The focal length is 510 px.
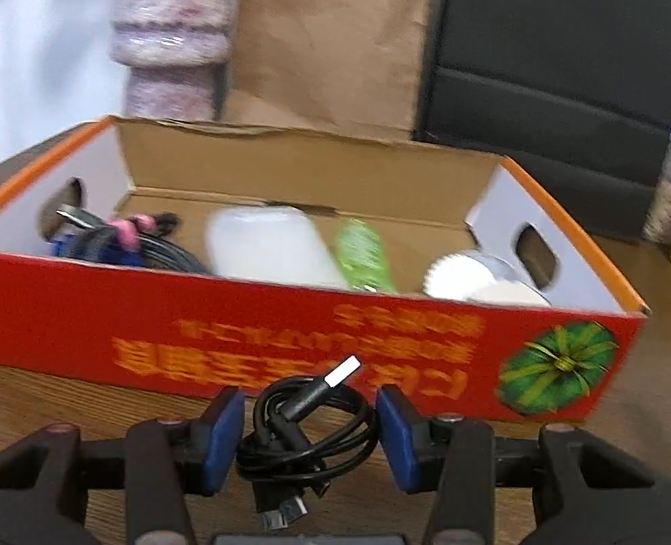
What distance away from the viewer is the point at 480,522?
0.214ft

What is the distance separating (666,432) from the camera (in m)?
0.24

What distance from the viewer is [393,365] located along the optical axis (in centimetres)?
21.6

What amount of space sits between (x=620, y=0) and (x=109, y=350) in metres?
0.51

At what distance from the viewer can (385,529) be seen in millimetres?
181

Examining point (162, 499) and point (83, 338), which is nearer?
point (162, 499)

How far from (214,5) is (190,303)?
0.41m

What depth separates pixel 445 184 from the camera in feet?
1.36

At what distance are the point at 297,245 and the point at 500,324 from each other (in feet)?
0.42

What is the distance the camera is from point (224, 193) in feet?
1.37

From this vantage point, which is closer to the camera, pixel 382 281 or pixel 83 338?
pixel 83 338

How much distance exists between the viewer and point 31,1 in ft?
1.86

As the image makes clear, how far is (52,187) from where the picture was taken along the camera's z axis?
28.1 cm

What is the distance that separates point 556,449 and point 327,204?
0.35m

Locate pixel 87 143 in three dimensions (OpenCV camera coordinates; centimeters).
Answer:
(-18.1, -9.5, 33.1)

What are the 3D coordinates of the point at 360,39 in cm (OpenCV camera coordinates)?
(2.7, -23.9, 48.3)

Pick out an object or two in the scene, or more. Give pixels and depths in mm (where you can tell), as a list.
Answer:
- red box [246, 342]: 206 mm
- coiled black USB cable [303, 439]

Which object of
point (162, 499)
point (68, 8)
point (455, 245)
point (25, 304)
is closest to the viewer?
point (162, 499)
